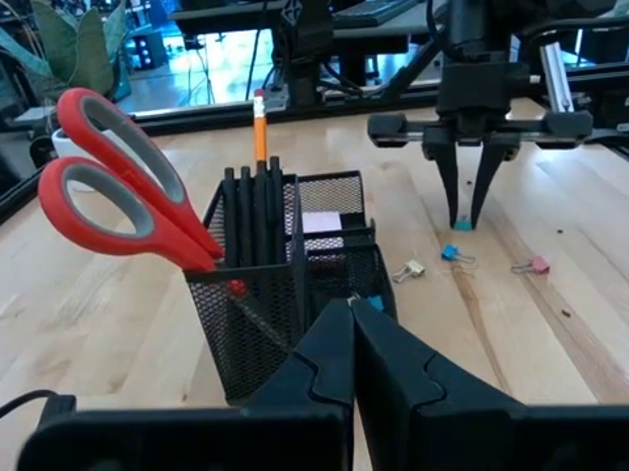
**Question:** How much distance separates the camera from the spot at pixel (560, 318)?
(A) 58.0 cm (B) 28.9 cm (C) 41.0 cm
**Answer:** B

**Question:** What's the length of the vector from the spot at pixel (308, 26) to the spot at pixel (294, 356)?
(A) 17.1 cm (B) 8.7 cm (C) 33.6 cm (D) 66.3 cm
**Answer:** D

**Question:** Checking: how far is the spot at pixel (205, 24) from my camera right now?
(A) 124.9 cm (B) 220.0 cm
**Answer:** A

